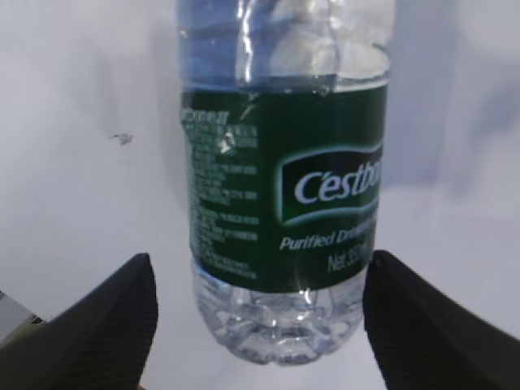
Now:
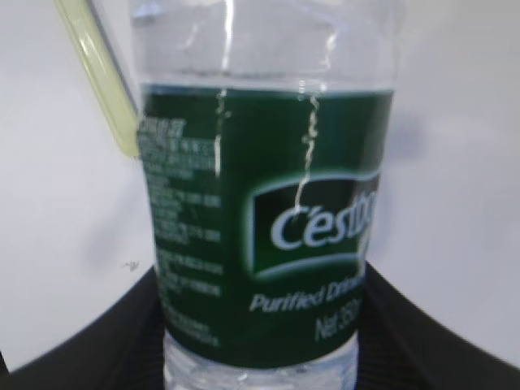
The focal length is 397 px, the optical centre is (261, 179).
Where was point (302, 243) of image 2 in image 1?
moved
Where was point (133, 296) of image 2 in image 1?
on the gripper
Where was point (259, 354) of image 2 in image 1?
moved
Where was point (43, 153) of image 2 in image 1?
out of view
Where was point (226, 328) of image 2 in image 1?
moved
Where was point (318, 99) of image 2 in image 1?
moved
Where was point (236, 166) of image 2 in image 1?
moved
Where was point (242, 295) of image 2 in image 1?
moved
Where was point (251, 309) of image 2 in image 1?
moved
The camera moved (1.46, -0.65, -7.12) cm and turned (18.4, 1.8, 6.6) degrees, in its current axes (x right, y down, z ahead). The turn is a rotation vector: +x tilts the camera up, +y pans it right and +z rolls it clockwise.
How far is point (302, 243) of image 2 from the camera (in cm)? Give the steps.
Match in image 1: it moved, so can't triangulate
Depth by eye: about 7.4 cm
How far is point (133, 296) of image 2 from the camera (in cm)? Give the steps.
Match in image 1: it moves with the camera, so can't triangulate
Depth by eye: about 9.0 cm
